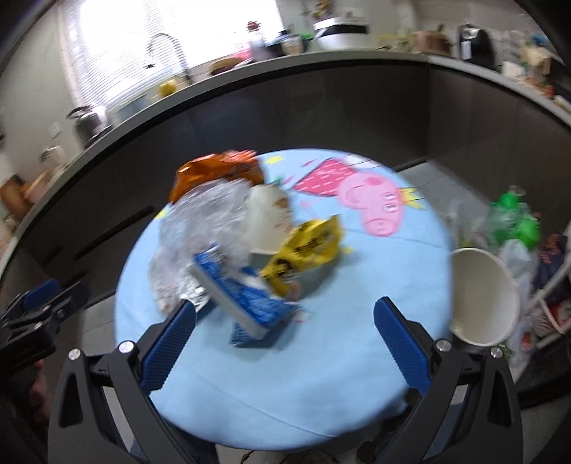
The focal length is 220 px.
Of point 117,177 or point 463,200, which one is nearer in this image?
point 117,177

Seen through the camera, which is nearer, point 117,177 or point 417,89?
point 117,177

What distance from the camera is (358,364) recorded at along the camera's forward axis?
17.7 centimetres

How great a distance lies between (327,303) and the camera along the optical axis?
9.13 inches

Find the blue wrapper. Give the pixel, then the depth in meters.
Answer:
(243,296), 0.194 meters

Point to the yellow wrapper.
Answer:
(307, 250)

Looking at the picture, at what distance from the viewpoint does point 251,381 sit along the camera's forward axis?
0.613 feet

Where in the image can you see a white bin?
[482, 296]

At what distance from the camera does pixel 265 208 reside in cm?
25.7

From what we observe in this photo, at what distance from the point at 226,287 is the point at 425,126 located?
5.065ft

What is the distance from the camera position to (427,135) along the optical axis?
1.145m

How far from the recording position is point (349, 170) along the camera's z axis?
39.1 centimetres

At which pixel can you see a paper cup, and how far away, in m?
[269, 218], 0.256 m

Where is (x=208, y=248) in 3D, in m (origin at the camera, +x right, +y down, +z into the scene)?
(-0.078, 0.011, 0.209)

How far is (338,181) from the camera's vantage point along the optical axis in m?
0.375

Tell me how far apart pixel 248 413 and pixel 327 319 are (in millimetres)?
130

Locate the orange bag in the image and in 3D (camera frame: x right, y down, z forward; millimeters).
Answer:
(218, 171), at (-94, -91, 282)

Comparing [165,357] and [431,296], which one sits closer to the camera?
[165,357]

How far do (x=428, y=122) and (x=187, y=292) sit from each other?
5.206ft

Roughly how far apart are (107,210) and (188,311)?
105.6cm

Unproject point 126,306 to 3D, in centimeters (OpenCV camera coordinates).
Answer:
(-27.1, 11.5, 28.5)

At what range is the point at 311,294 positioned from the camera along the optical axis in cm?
24.4
